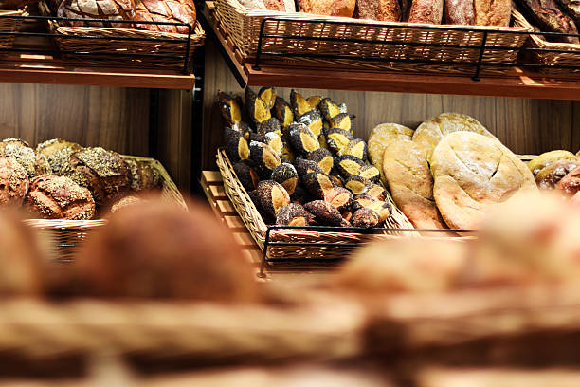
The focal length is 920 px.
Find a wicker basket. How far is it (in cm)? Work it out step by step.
Pixel: (294, 234)
Edge pixels: (227, 196), (417, 232)
Apparent span = √((417 − 227)² + (232 − 196)²) = 193 px
Physical span ≈ 44.5 cm
Depth = focal length × physical span ÷ apparent span = 920 × 44.5 ÷ 193 = 212.1 cm
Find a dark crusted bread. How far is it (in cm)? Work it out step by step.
Pixel: (60, 199)
Edge pixels: (28, 192), (94, 207)
Apparent span = √((94 − 28)² + (207 − 192)²) = 68 px
Physical span ≈ 16.2 cm
Depth = focal length × physical span ÷ apparent span = 920 × 16.2 ÷ 68 = 219.2 cm
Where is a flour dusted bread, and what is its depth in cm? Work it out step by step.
Pixel: (474, 177)
Edge pixels: (433, 194), (518, 159)
Apparent span = √((518 − 433)² + (194 − 159)²) = 92 px
Physical span ≈ 23.6 cm
Depth = focal length × physical span ÷ apparent span = 920 × 23.6 ÷ 92 = 236.0 cm
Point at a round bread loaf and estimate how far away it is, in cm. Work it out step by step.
Pixel: (164, 257)
Edge pixels: (81, 249), (247, 263)
Apparent span = √((247 − 81)² + (263 − 249)²) = 167 px
Physical span ≈ 19.6 cm
Depth = focal length × physical span ÷ apparent span = 920 × 19.6 ÷ 167 = 108.0 cm
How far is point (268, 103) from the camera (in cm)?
252.5
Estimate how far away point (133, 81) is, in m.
2.167
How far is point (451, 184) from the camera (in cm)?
233.0
